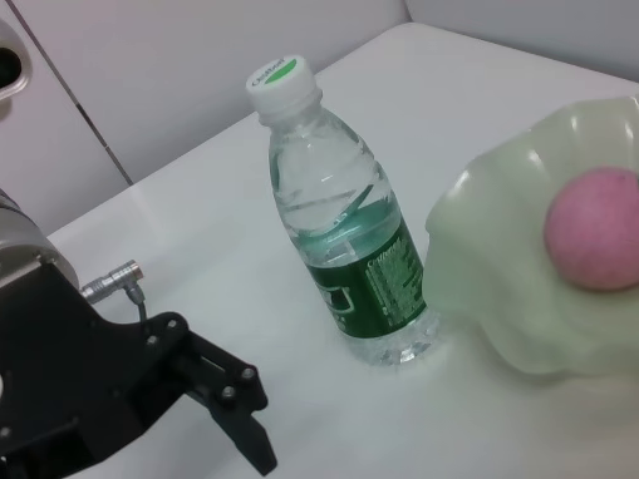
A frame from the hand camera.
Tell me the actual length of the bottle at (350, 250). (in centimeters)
18.1 cm
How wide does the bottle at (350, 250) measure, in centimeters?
5.9 cm
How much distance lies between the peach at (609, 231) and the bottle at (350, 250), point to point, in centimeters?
12.9 cm
